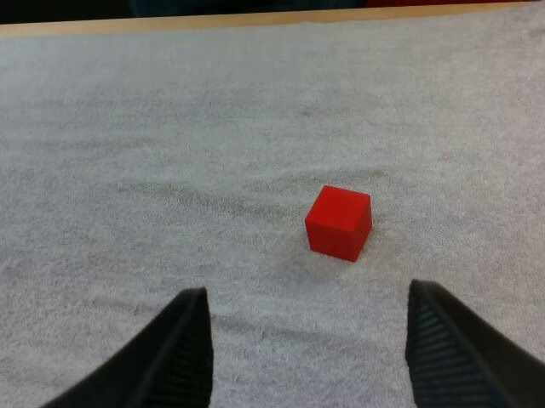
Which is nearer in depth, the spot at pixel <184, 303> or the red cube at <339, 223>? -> The spot at pixel <184, 303>
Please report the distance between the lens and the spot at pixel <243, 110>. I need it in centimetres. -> 57.8 centimetres
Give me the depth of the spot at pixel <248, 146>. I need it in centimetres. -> 53.1 centimetres
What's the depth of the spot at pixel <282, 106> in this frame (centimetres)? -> 57.2 centimetres
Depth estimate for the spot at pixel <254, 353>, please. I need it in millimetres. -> 366 millimetres
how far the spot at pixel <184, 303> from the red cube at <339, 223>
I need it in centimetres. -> 28.5 centimetres
